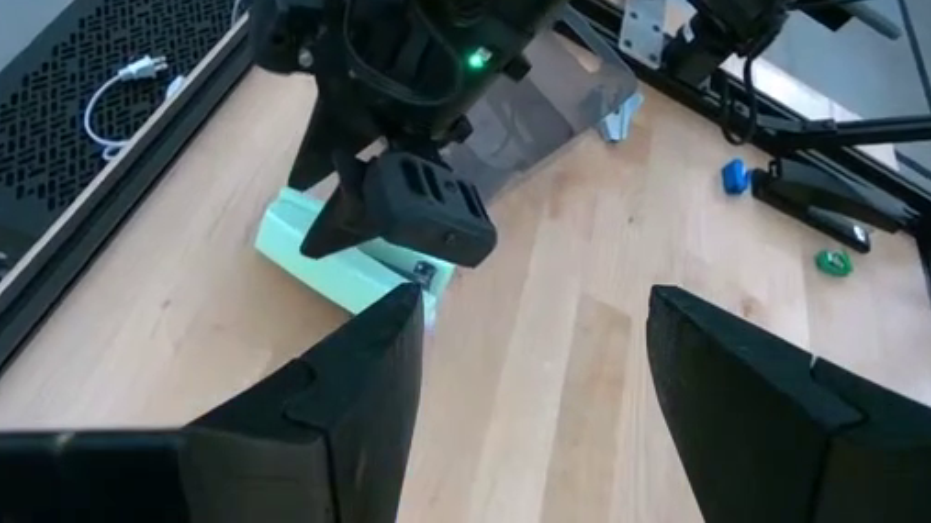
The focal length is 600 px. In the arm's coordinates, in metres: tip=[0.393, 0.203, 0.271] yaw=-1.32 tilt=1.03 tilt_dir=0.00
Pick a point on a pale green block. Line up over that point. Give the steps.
Pale green block: at (351, 276)
Spot straight below the gripper: (302, 518)
Error right in the picture: about 0.001 m
Error up in the picture: about 0.120 m
Picture right, in the arm's axes = (cos(yaw), sin(yaw)) = (cos(-1.32), sin(-1.32)) = (0.248, -0.969)
Picture up, in the arm's axes = (-sin(yaw), cos(yaw)) = (0.969, 0.248)
Move = error right * picture right + error up * picture up = 0.001 * (0.248, -0.969) + 0.120 * (0.969, 0.248) = (0.117, 0.029) m
Target = tip + move = (0.393, 0.203) + (0.117, 0.029) = (0.510, 0.232) m
Length of the move = sqrt(0.117^2 + 0.029^2) = 0.121 m
Lined up before the move (within 0.02 m)? 0.121 >= 0.02, so no
